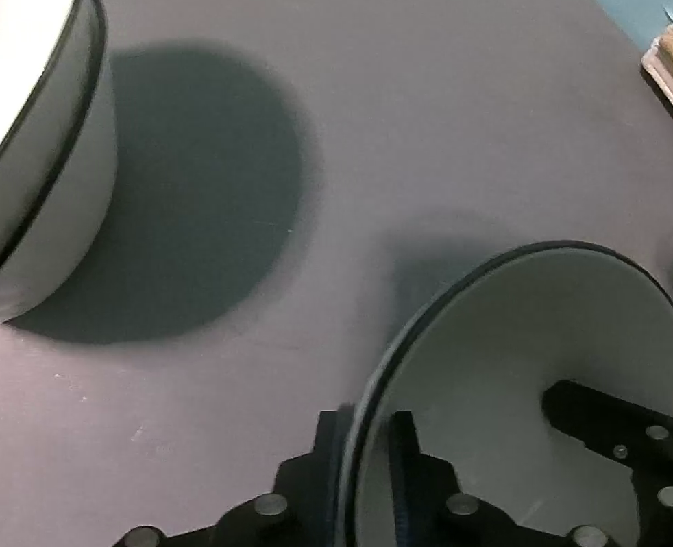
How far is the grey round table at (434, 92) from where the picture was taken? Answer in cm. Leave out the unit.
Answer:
15.1
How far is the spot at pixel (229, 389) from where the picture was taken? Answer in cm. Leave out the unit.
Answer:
12.4
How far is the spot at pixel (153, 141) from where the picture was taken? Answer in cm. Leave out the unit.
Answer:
13.0
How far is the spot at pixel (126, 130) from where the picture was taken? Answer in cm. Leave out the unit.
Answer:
12.9
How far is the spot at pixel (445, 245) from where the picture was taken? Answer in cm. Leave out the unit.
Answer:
14.3
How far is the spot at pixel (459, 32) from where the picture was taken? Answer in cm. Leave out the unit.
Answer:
15.9
